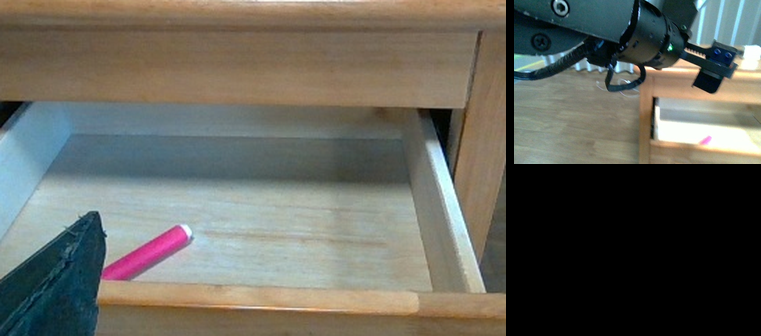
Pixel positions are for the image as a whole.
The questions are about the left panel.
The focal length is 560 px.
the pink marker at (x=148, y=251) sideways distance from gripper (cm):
11 to the left
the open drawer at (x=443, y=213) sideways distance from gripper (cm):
10 to the right
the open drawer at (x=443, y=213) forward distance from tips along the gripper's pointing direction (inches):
8
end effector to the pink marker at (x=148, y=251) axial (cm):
23
